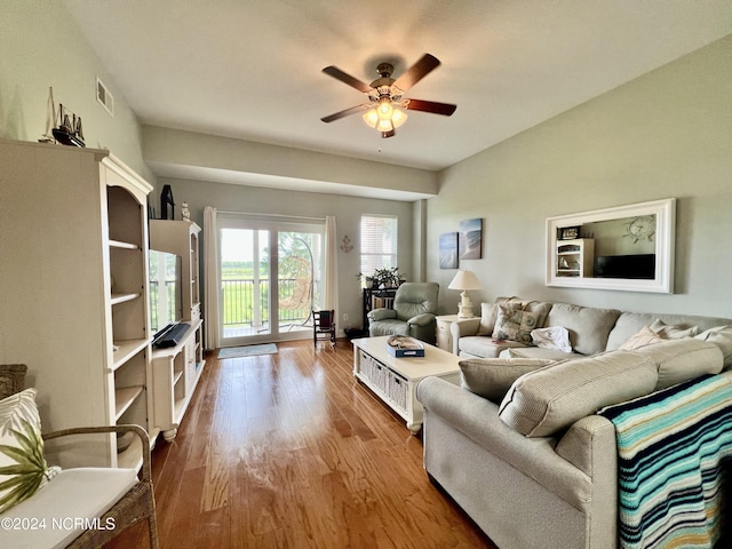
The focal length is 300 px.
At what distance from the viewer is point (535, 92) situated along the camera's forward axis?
2.79m

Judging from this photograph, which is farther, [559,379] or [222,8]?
[222,8]

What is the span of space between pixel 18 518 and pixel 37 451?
0.70 feet

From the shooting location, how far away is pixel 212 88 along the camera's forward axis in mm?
2705

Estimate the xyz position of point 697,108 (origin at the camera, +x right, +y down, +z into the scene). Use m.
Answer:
(2.54, -1.28, 2.27)

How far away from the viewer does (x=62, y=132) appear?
1.38m

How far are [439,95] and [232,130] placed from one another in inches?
95.6

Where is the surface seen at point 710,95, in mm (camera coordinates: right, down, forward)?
(2567, -1332, 2197)

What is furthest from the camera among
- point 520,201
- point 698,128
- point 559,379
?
point 520,201

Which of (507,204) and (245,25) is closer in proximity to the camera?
(245,25)

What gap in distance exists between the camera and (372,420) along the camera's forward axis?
2449 millimetres

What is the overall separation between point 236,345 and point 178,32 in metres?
3.87

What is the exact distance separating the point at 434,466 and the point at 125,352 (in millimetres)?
1859

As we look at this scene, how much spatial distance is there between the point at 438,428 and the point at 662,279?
2377 millimetres

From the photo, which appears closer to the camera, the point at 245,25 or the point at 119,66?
the point at 245,25

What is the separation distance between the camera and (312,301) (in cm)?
516

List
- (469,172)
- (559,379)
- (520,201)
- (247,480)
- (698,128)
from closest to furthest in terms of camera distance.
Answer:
(559,379) → (247,480) → (698,128) → (520,201) → (469,172)

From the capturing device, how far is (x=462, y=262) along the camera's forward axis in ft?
15.4

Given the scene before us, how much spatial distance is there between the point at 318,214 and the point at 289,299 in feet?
5.01

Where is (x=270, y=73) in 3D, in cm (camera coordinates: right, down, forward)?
(-80, -169, 249)

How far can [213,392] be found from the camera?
2967 mm

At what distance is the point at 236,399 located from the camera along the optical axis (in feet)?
9.23

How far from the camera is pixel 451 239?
16.1ft
